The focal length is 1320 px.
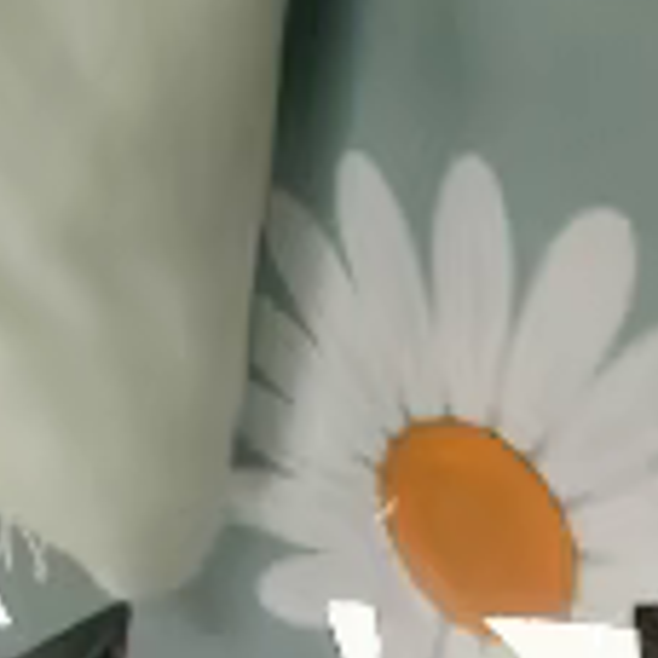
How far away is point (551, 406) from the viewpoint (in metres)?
0.201

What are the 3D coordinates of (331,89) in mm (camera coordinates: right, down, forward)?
(1, -37, 209)

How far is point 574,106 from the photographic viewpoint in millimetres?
180

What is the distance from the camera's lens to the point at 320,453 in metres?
0.243

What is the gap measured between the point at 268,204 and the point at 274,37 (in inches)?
1.26

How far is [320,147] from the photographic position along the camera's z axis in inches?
8.45

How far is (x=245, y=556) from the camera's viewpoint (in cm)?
27.3

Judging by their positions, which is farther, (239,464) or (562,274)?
(239,464)

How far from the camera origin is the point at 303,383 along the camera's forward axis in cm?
23.9

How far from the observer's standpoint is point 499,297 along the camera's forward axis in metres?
0.201

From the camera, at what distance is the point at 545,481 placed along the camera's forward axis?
0.208m

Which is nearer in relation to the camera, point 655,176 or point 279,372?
point 655,176

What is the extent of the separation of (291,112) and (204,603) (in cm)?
12.3

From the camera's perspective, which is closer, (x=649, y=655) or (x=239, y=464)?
(x=649, y=655)

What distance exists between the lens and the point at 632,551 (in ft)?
0.659

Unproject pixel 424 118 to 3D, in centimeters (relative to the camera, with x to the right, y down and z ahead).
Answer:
(1.4, -3.1, 19.8)

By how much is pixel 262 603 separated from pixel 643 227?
132 millimetres

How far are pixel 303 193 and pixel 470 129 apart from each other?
1.50 inches

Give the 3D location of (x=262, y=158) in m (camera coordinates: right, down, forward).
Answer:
(-0.011, -0.028, 0.218)

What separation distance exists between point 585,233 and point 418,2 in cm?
4.1
